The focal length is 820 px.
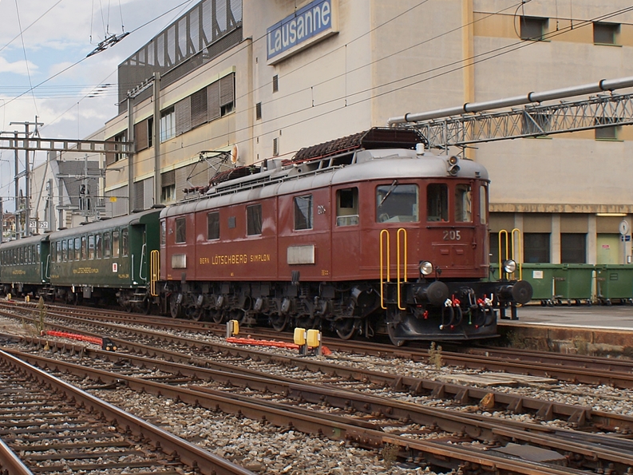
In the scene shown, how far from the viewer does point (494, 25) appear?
27900 millimetres

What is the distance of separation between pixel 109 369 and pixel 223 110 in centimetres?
2532

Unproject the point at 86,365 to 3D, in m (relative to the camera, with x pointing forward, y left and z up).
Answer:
(13.74, 3.85, -2.14)

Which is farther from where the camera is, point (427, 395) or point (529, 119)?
point (529, 119)

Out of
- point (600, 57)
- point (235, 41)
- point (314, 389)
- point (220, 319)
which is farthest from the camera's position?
point (235, 41)

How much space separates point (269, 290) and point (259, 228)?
139 cm

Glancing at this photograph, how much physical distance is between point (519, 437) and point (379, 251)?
7.51 meters

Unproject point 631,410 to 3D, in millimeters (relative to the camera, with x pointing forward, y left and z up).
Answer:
(9126, -3394, -1868)

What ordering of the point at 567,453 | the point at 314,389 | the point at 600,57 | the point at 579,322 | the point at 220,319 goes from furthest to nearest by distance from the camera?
the point at 600,57, the point at 220,319, the point at 579,322, the point at 314,389, the point at 567,453

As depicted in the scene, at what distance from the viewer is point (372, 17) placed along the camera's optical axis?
2620 centimetres

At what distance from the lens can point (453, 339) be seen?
14622mm

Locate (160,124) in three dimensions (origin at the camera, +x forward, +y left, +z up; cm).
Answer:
(4544, 867, 627)

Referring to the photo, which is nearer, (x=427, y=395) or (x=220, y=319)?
(x=427, y=395)

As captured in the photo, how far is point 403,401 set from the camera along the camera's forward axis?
926 cm

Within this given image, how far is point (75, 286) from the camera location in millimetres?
34409

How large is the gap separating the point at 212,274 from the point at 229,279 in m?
1.03

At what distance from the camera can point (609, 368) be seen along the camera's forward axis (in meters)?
12.1

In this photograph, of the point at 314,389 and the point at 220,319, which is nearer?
the point at 314,389

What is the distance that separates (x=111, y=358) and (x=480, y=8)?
19.2 m

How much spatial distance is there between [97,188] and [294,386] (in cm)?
6190

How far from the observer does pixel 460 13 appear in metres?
27.4

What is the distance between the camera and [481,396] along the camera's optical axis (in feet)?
30.8

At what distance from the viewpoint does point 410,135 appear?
16.3m
